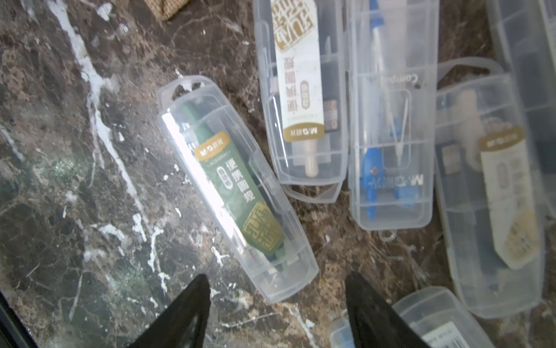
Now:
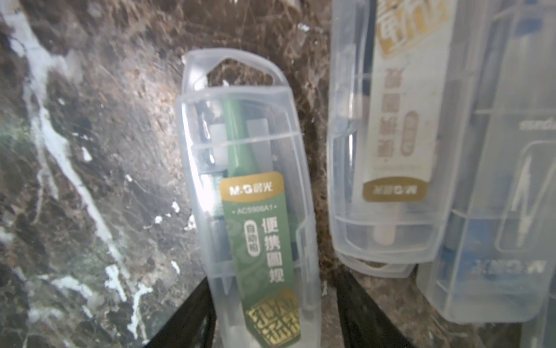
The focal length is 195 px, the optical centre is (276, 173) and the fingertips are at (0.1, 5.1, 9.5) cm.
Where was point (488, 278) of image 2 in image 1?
[384, 191]
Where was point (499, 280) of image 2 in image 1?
[393, 193]
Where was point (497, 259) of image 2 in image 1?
[387, 176]
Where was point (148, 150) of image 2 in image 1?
[157, 130]
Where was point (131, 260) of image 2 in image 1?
[149, 209]
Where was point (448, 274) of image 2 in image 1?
[358, 192]
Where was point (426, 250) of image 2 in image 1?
[337, 173]
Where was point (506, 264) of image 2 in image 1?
[394, 179]
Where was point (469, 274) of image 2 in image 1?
[370, 189]
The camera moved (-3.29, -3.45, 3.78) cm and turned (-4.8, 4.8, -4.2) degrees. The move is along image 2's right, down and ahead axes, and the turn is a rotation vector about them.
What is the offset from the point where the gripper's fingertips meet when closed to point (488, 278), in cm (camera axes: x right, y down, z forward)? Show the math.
Match in image 1: (384, 191)
Lens distortion: small
Without the rotation = (384, 191) rotated by (4.8, -4.8, 4.2) degrees = (362, 181)
Parallax in x = 362 - 488 = -126 px
Pixels from centre = 362 - 276 = 86 px
Depth = (focal length × move right - pixels from centre × move ahead) / parallax = (195 × (-3.29) - 86 × 3.78) / (-126) = (-641.55 - 325.08) / (-126) = -966.63 / (-126) = 7.7 cm
Right of the camera ≈ 8.4 cm
Down from the camera ≈ 3.9 cm
Offset = (right, down, depth) - fingertips = (8.4, 3.9, 7.7) - (0.1, 5.1, 9.5) = (8.3, -1.2, -1.8) cm
Between the fingers? no
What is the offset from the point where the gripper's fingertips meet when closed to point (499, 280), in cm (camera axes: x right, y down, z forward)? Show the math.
Match in image 1: (393, 193)
Lens distortion: small
Without the rotation = (393, 193) rotated by (4.8, -4.8, 4.2) degrees = (370, 184)
Parallax in x = 370 - 499 = -129 px
Pixels from centre = 370 - 276 = 94 px
Depth = (focal length × move right - pixels from centre × move ahead) / parallax = (195 × (-3.29) - 94 × 3.78) / (-129) = (-641.55 - 355.32) / (-129) = -996.87 / (-129) = 7.7 cm
Right of the camera ≈ 8.9 cm
Down from the camera ≈ 4.0 cm
Offset = (right, down, depth) - fingertips = (8.9, 4.0, 7.7) - (0.1, 5.1, 9.5) = (8.8, -1.1, -1.8) cm
Between the fingers? no
